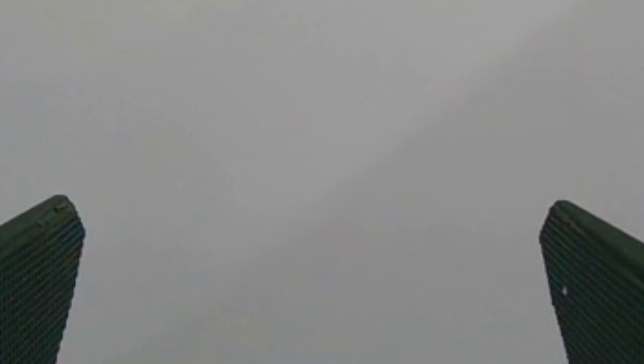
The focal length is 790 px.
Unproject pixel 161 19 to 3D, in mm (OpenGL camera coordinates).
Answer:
(-123, 125, -598)

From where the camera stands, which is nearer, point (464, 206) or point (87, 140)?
point (87, 140)

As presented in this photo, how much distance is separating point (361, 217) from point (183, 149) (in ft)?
0.533

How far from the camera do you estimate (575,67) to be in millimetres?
715

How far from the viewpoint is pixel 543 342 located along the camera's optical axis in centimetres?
75.3

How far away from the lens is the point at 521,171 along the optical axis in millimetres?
716

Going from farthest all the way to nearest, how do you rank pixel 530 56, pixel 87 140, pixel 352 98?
pixel 530 56 → pixel 352 98 → pixel 87 140

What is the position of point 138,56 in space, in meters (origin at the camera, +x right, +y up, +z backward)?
(-0.139, 0.097, -0.598)

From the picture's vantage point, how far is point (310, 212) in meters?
0.661

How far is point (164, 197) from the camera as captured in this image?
0.623 meters

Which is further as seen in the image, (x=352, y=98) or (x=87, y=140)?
(x=352, y=98)

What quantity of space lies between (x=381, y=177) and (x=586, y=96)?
212 millimetres

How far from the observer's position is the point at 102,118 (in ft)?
1.961

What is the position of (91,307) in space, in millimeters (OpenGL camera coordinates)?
(-178, -96, -621)

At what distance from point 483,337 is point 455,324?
32mm

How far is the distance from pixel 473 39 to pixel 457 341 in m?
0.270

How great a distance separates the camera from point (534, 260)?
0.735 meters

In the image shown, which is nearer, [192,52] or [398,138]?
[192,52]

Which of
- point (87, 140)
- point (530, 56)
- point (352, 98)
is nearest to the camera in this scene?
point (87, 140)

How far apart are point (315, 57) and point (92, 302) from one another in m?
0.260

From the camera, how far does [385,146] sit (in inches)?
26.43

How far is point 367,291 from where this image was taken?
2.261 ft

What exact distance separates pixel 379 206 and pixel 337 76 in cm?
11.8
